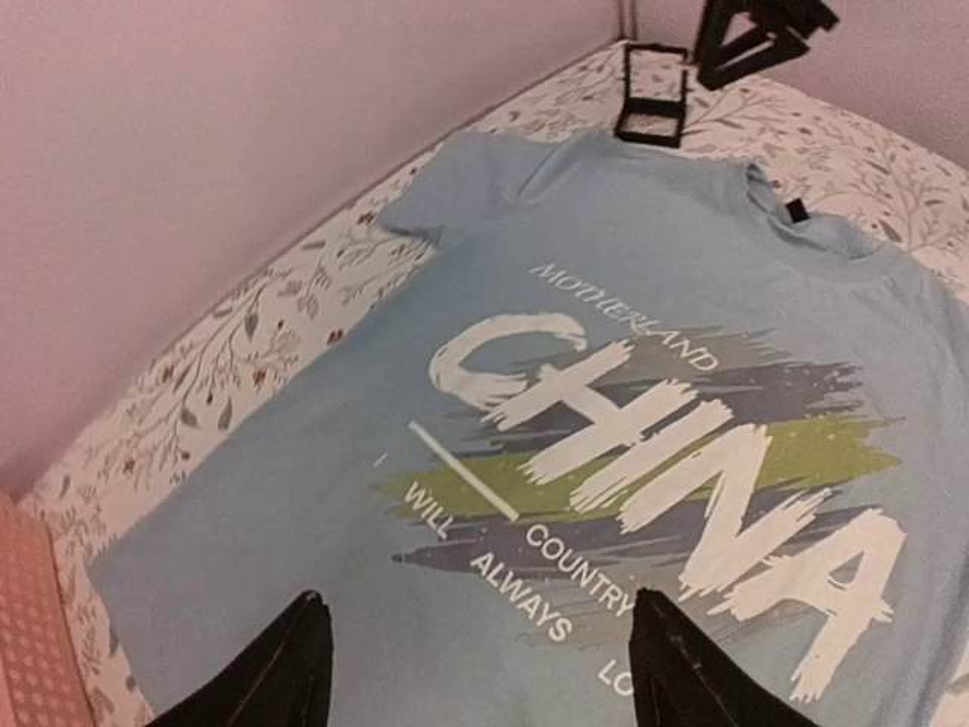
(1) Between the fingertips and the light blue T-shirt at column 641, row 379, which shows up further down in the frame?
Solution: the fingertips
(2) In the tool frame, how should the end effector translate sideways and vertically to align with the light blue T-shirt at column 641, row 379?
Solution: right: 10.2 cm, down: 6.3 cm
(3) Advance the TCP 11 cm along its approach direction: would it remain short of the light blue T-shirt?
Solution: yes
